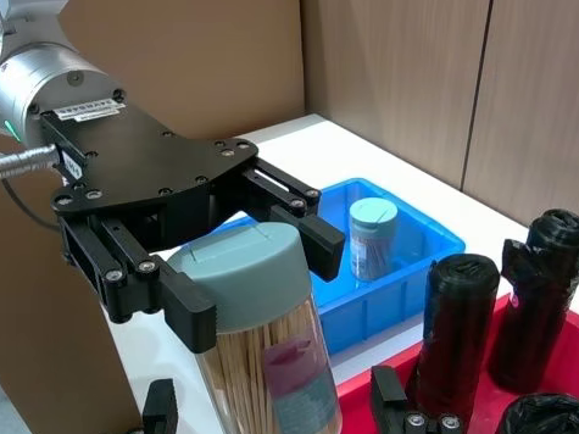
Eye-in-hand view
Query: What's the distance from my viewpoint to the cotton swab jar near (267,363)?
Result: 156mm
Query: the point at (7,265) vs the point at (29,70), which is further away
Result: the point at (7,265)
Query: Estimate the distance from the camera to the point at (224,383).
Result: 161mm
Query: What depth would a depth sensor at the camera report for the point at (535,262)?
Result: 345mm
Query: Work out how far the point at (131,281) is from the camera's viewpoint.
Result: 144mm
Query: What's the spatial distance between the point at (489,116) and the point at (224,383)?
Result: 546mm
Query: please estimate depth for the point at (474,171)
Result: 653mm
